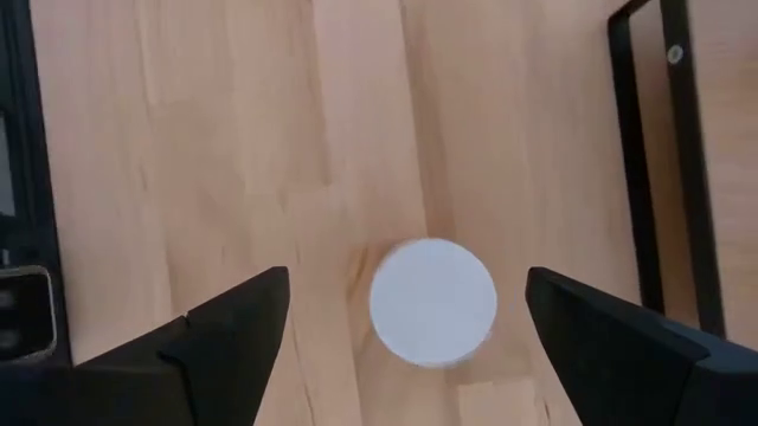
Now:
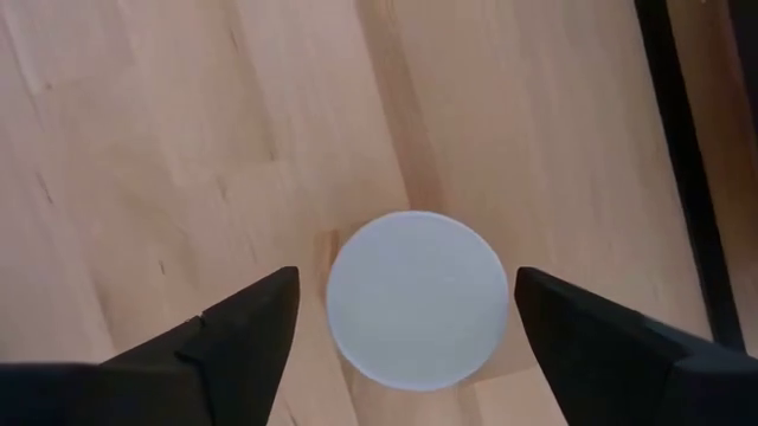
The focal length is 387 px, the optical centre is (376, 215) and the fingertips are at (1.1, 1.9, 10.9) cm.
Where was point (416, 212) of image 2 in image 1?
[436, 239]
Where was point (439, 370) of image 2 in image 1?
[443, 352]
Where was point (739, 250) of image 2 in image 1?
[675, 301]
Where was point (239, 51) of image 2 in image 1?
[314, 97]
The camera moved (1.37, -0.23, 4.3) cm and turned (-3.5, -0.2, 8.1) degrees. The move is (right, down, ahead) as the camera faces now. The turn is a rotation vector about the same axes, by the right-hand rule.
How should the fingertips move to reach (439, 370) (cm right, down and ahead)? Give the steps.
Same point in image 1: (443, 352)
Lens distortion: small
Without the rotation = (443, 352) rotated by (3.5, 0.2, -8.1) degrees = (460, 315)
Parallax in y = 315 − 370 = -55 px
Pixels from centre = 315 − 215 = 100 px
Depth = (focal length × move down − pixels from centre × move ahead) / parallax = (387 × (-0.23) − 100 × 4.3) / (-55) = (-89.01 − 430) / (-55) = -519.01 / (-55) = 9.4 cm
Right of the camera = (x − centre x) × depth / focal length = (439 − 376) × 9.4 / 387 = 1.5 cm
Down from the camera = (y − centre y) × depth / focal length = (370 − 215) × 9.4 / 387 = 3.8 cm
Offset = (right, down, depth) − fingertips = (1.5, 3.8, 9.4) − (1.1, 1.9, 10.9) = (0.4, 1.9, -1.5) cm
Is that point where the fingertips would close? maybe
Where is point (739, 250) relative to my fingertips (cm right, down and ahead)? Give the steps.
Same point in image 1: (675, 301)
Lens distortion: small
Without the rotation = (675, 301) rotated by (3.5, 0.2, -8.1) degrees = (682, 234)
Parallax in x = 682 − 739 = -57 px
Pixels from centre = 682 − 376 = 306 px
Depth = (focal length × move right − pixels from centre × move ahead) / parallax = (387 × 1.37 − 306 × 4.3) / (-57) = (530.19 − 1315.8) / (-57) = -785.61 / (-57) = 13.8 cm
Right of the camera ≈ 13.1 cm
Down from the camera ≈ 1.3 cm
Offset = (right, down, depth) − fingertips = (13.1, 1.3, 13.8) − (1.1, 1.9, 10.9) = (12.0, -0.6, 2.9) cm
Is that point where the fingertips would close? no
